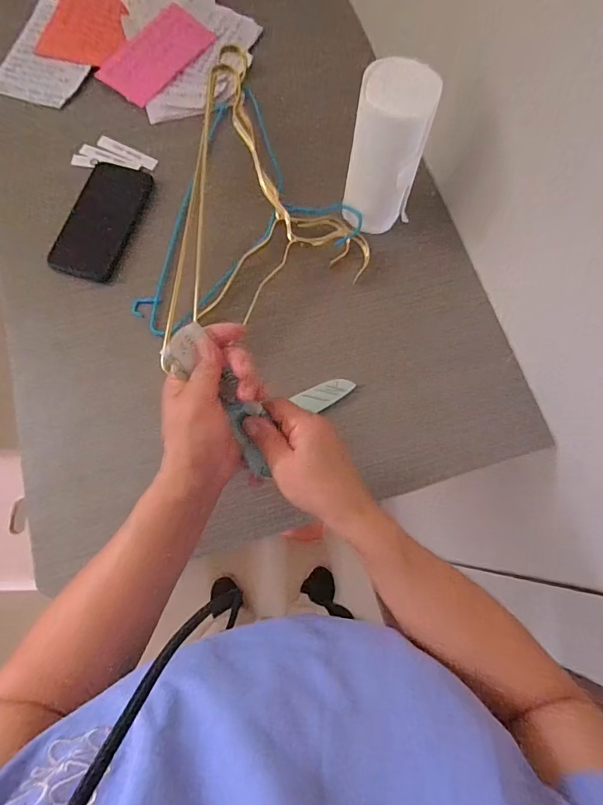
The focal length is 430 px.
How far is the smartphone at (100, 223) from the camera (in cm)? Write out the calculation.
Edge pixels: (130, 168), (74, 278)
Physical size across the view ≈ 15.2 cm
Apparent size = √((130 - 74)² + (278 - 168)²) = 123 px
Depth = focal length × physical size / apparent size = 430 × 15.2 / 123 = 53.1 cm
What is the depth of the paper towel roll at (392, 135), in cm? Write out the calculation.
Edge pixels: (408, 58), (365, 232)
Physical size across the view ≈ 19.1 cm
Apparent size = √((408 - 365)² + (232 - 58)²) = 179 px
Depth = focal length × physical size / apparent size = 430 × 19.1 / 179 = 45.9 cm
